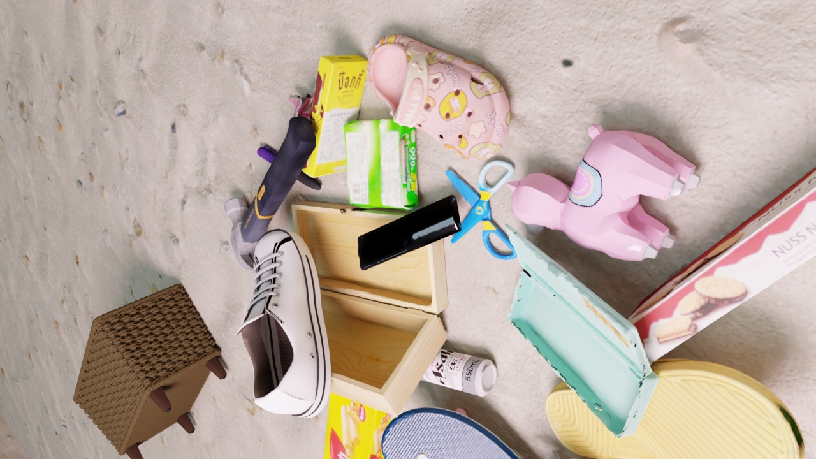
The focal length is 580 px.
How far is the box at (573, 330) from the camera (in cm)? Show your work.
Edge pixels: (505, 229), (654, 391)
Real size across the line of sight ≈ 20.6 cm
Size in the image = √((654 − 505)² + (391 − 229)²) = 220 px
Distance = focal length × real size / size in the image = 580 × 20.6 / 220 = 54.3 cm
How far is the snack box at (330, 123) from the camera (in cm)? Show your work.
Edge pixels: (345, 55), (322, 176)
Real size across the line of sight ≈ 15.2 cm
Size in the image = √((345 − 322)² + (176 − 55)²) = 123 px
Distance = focal length × real size / size in the image = 580 × 15.2 / 123 = 71.7 cm
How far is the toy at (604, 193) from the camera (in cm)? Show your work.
Edge pixels: (510, 181), (672, 246)
Real size across the line of sight ≈ 16.0 cm
Size in the image = √((672 − 510)² + (246 − 181)²) = 175 px
Distance = focal length × real size / size in the image = 580 × 16.0 / 175 = 53.0 cm
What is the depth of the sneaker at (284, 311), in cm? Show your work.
Edge pixels: (270, 230), (298, 417)
Real size across the line of sight ≈ 23.0 cm
Size in the image = √((298 − 270)² + (417 − 230)²) = 189 px
Distance = focal length × real size / size in the image = 580 × 23.0 / 189 = 70.6 cm
